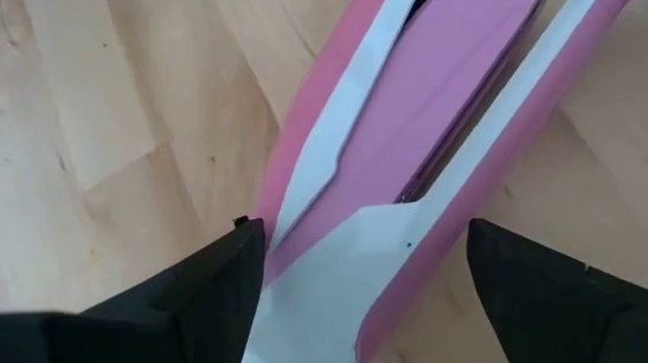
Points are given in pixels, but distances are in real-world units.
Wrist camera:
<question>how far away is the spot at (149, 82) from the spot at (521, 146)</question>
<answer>6.0 in</answer>
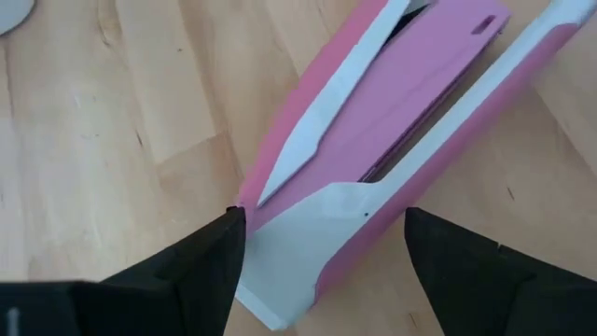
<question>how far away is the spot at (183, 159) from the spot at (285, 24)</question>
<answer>3.7 in</answer>
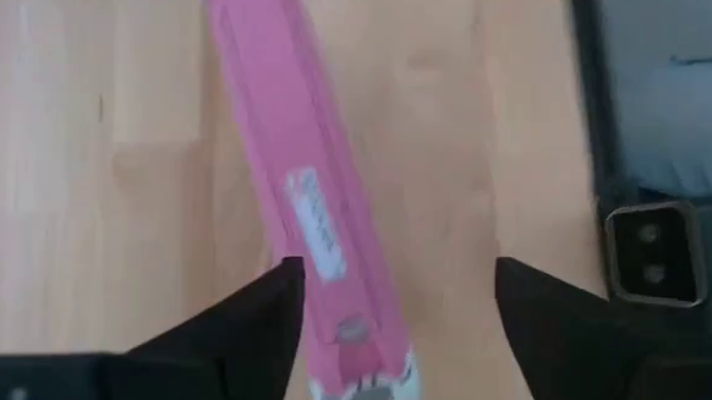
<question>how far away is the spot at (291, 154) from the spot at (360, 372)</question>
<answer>3.0 in</answer>
